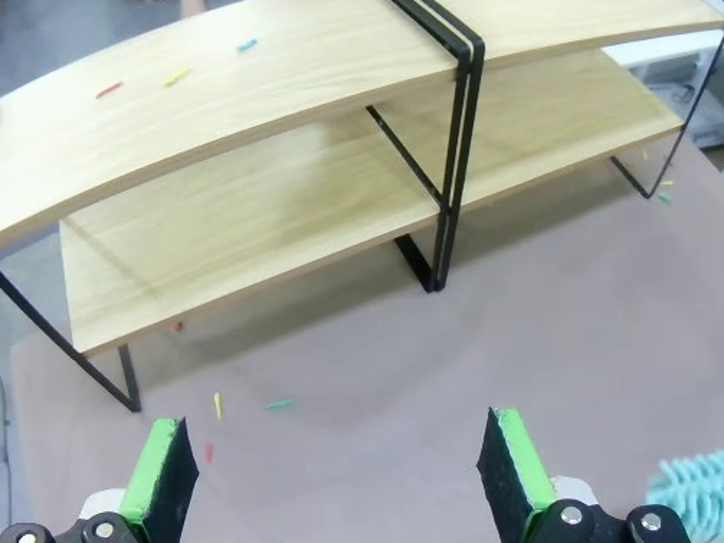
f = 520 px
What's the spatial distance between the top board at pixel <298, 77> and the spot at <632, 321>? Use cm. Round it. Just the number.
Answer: 53
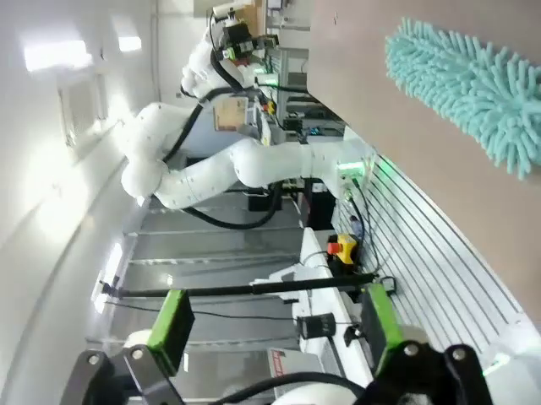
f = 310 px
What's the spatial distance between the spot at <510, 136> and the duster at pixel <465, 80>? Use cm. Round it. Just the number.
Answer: 9
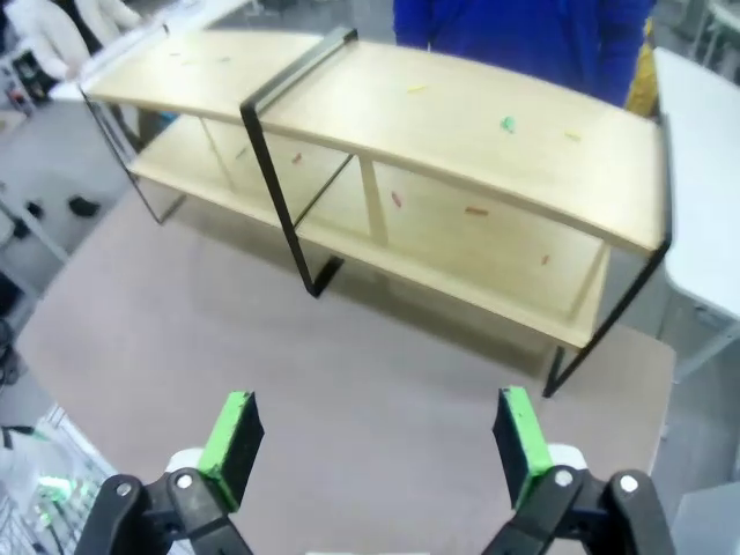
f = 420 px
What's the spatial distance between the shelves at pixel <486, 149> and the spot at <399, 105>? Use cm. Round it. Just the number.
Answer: 10
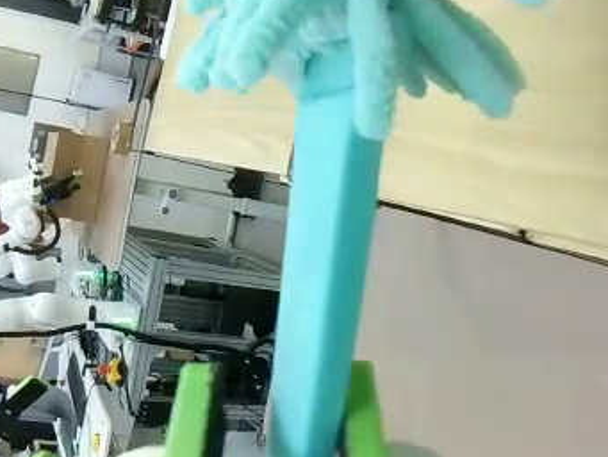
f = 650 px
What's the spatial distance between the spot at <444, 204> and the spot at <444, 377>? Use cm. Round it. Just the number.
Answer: 50
